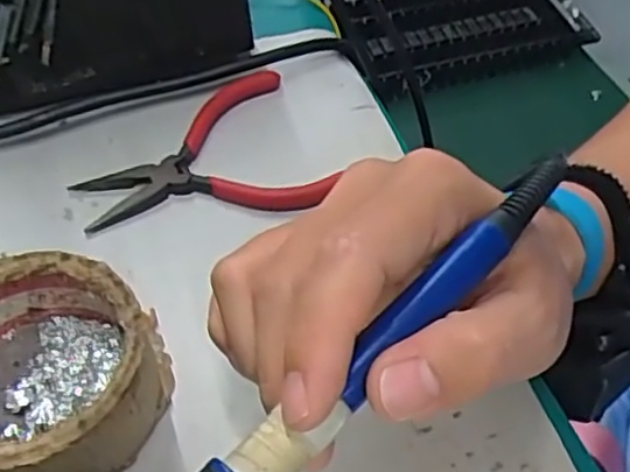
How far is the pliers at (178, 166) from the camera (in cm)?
36.6
